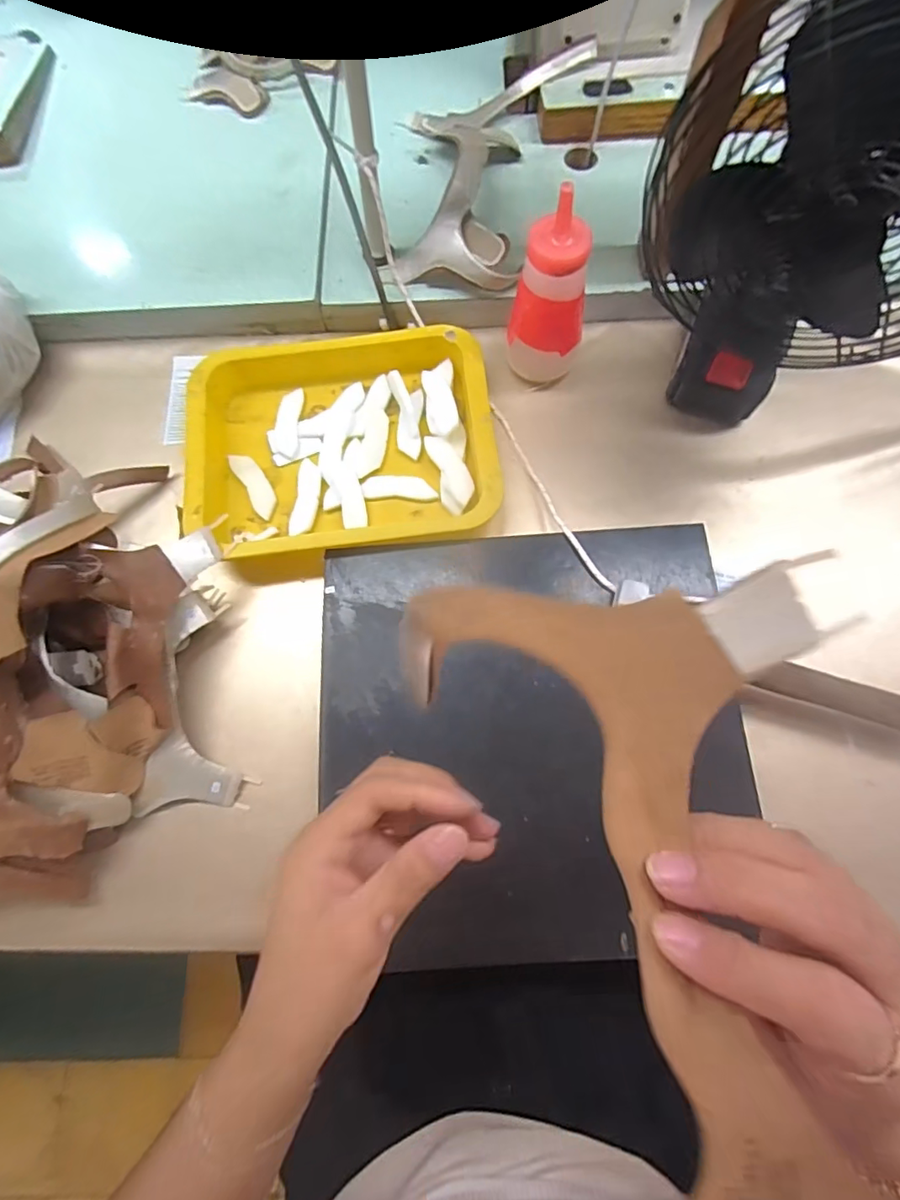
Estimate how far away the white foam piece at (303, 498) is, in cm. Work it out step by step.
Edge pixels: (311, 460), (296, 536)
Physical size ≈ 6.7 cm
Apparent size = √((311 - 296)² + (536 - 460)²) = 77 px
Focal length ≈ 540 px
Depth = focal length × physical size / apparent size = 540 × 6.7 / 77 = 47.0 cm
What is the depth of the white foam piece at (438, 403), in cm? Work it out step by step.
Edge pixels: (438, 365), (447, 438)
Physical size ≈ 6.5 cm
Apparent size = √((447 - 438)² + (438 - 365)²) = 74 px
Depth = focal length × physical size / apparent size = 540 × 6.5 / 74 = 47.4 cm
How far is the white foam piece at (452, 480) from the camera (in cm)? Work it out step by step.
Edge pixels: (438, 437), (463, 513)
Physical size ≈ 6.9 cm
Apparent size = √((463 - 438)² + (513 - 437)²) = 80 px
Depth = focal length × physical size / apparent size = 540 × 6.9 / 80 = 46.6 cm
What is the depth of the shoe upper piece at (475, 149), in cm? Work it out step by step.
Edge pixels: (584, 40), (493, 293)
Physical size ≈ 25.8 cm
Apparent size = √((584 - 493)² + (293 - 40)²) = 269 px
Depth = focal length × physical size / apparent size = 540 × 25.8 / 269 = 51.8 cm
